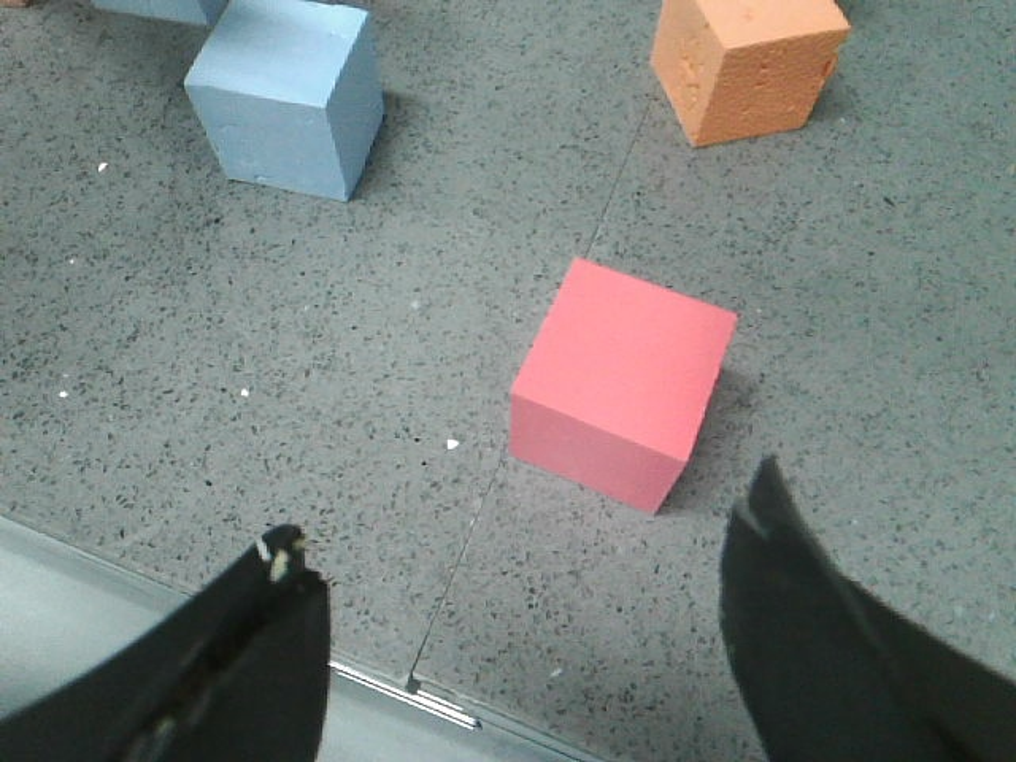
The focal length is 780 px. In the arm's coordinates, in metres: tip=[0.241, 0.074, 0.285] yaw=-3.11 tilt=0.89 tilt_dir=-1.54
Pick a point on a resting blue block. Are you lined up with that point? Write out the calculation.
Resting blue block: pixel (283, 88)
Spot straight below the gripper: (526, 717)
Offset right in the image ≈ -0.093 m
Offset up in the image ≈ 0.230 m
Image right, in the arm's axes = (cos(yaw), sin(yaw)) = (cos(-3.11), sin(-3.11)) = (-1.000, -0.032)
Image up, in the arm's axes = (-sin(yaw), cos(yaw)) = (0.032, -1.000)
Move = offset right * image right + offset up * image up = -0.093 * (-1.000, -0.032) + 0.230 * (0.032, -1.000) = (0.100, -0.227) m
Target = tip + move = (0.241, 0.074) + (0.100, -0.227) = (0.341, -0.153) m
Length of the move = sqrt(0.100^2 + (-0.227)^2) = 0.248 m
Lined up (within 0.02 m)? 0.248 >= 0.02, so no
